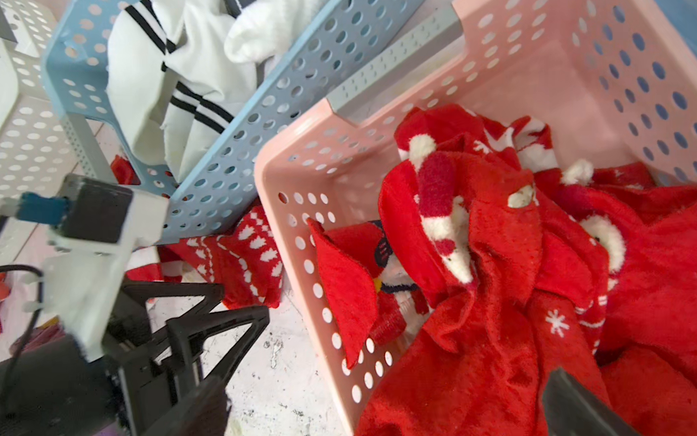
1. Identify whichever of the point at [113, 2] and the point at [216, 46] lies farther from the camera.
The point at [113, 2]
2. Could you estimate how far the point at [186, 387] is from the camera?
~20.7 centimeters
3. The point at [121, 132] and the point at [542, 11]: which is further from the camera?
The point at [121, 132]
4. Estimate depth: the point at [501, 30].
~17.3 centimeters
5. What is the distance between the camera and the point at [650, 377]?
~15.9 centimeters
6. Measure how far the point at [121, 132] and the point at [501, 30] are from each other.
~32.6 centimeters
